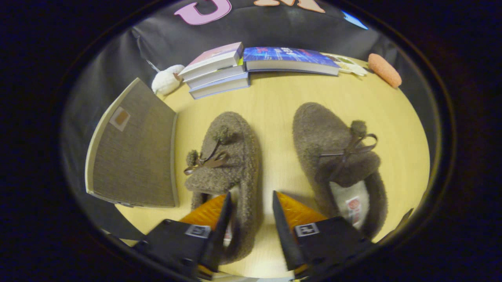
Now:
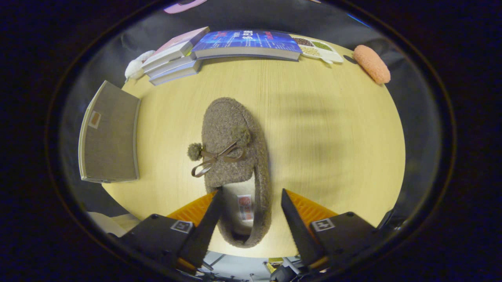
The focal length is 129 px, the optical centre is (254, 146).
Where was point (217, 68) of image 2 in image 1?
[270, 82]
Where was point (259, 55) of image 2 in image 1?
[309, 70]
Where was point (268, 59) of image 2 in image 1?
[314, 75]
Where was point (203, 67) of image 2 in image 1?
[254, 81]
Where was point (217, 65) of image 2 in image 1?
[269, 79]
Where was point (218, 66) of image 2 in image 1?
[270, 81]
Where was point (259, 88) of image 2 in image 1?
[322, 100]
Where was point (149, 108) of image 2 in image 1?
[190, 122]
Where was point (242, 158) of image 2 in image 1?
moved
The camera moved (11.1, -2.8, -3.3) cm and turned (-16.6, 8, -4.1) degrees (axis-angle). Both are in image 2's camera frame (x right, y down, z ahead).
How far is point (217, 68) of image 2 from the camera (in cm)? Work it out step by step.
Match in image 1: (270, 82)
Lens distortion: too large to triangulate
Estimated depth: about 25.2 cm
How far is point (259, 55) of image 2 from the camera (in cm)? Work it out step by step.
Match in image 1: (309, 70)
Lens distortion: too large to triangulate
Estimated depth: about 23.3 cm
